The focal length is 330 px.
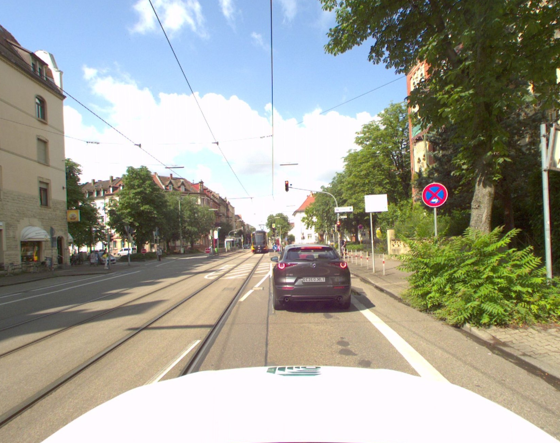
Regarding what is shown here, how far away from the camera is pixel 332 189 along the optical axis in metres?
45.4

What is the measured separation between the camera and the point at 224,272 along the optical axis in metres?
18.5

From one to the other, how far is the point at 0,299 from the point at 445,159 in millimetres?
17239

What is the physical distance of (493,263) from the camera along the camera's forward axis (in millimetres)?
6162

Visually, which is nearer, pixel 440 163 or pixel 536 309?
pixel 536 309

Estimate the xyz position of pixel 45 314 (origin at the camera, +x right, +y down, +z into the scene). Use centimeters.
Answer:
(-583, 230, 830)

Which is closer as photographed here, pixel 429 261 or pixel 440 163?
pixel 429 261

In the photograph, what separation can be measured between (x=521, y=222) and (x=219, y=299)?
12839 mm

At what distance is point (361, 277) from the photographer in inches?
572

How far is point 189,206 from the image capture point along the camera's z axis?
6901 cm

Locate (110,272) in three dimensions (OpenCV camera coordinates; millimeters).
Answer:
(-12817, 3902, 25388)

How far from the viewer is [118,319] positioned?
7.26 meters

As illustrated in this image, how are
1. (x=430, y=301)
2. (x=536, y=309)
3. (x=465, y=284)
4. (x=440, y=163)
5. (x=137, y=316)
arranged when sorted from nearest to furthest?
(x=536, y=309)
(x=465, y=284)
(x=430, y=301)
(x=137, y=316)
(x=440, y=163)

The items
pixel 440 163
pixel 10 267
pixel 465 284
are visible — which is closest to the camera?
pixel 465 284

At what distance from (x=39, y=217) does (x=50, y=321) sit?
23888 millimetres

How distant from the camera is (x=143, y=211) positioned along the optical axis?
46023mm

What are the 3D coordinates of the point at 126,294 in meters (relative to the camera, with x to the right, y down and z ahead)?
(-5.28, 2.49, 11.46)

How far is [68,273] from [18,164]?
8.76 metres

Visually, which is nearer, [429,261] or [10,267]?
[429,261]

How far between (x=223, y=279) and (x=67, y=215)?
22557 mm

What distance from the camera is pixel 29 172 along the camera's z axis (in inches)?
1030

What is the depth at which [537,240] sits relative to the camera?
29.1 ft

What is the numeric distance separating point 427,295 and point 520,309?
5.73 ft
